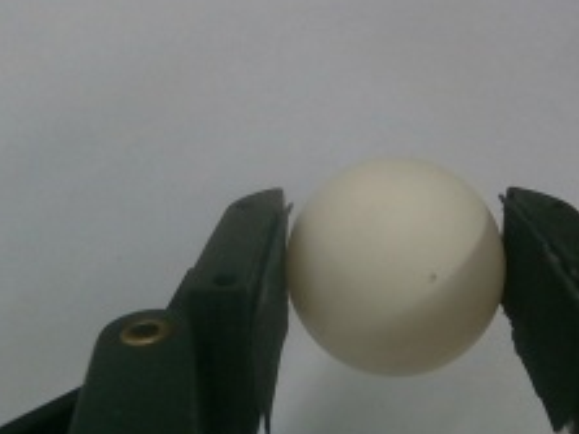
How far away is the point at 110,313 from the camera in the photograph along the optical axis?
17.0cm

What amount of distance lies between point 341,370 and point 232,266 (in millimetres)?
101

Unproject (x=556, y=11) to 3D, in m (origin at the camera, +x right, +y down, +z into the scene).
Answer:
(0.147, -0.113, 0.293)

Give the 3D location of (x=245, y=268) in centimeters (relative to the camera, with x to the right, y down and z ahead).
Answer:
(-0.6, 0.7, 7.7)

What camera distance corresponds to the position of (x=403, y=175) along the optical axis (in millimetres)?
89

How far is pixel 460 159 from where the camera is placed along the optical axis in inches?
8.76

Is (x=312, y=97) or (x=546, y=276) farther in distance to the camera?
(x=312, y=97)

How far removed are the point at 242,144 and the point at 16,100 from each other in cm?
8.2

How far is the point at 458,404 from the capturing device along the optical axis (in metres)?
0.168

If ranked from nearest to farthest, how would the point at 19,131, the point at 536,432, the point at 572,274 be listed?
1. the point at 572,274
2. the point at 536,432
3. the point at 19,131

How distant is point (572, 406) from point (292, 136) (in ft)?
0.528

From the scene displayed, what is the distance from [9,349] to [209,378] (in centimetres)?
11.0

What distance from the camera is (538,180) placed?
22.2 centimetres

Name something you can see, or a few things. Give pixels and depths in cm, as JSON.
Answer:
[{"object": "ball", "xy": [395, 268], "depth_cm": 7.8}]

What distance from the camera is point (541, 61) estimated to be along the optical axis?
267mm

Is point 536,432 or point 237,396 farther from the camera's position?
point 536,432

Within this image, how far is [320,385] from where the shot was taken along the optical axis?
0.544 ft

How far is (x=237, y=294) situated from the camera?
0.072m
